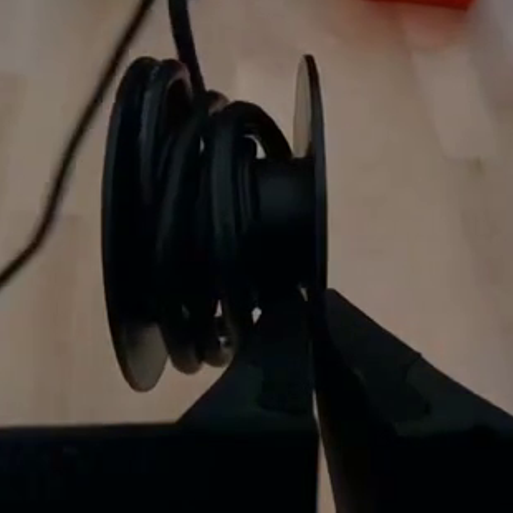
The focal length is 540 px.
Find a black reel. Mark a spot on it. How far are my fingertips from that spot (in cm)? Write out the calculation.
Where the fingertips would meet: pixel (314, 313), depth ≈ 11.0 cm
Black reel: pixel (215, 192), depth ≈ 10.7 cm
Forward = object depth − fingertip depth = 10.7 − 11.0 = -0.3 cm
Right of the fingertips ≈ -2.0 cm
Down from the fingertips ≈ -2.4 cm
Distance = √(forward² + right² + down²) = √((-0.3)² + (-2.0)² + (-2.4)²) = 3.1 cm
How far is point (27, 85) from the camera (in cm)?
31.9
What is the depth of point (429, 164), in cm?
33.4
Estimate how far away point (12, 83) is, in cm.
31.8
